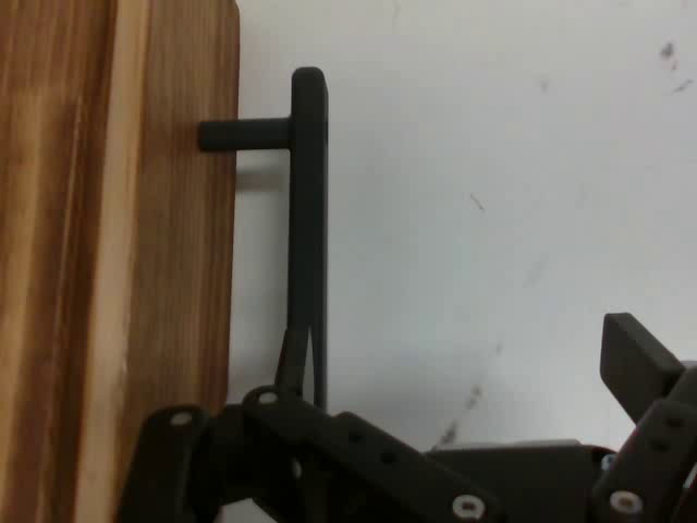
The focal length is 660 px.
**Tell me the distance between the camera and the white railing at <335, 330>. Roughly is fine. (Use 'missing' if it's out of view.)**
missing

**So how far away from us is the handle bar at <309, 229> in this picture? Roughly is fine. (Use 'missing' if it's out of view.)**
26 cm.

